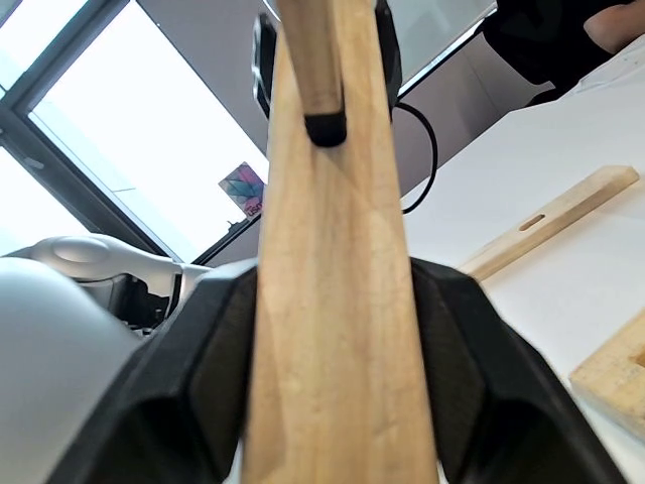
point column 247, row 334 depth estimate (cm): 7.5
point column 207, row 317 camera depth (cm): 6.3
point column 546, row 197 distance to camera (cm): 42.4
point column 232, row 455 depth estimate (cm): 6.8
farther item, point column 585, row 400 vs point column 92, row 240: point column 92, row 240
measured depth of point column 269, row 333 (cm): 7.7
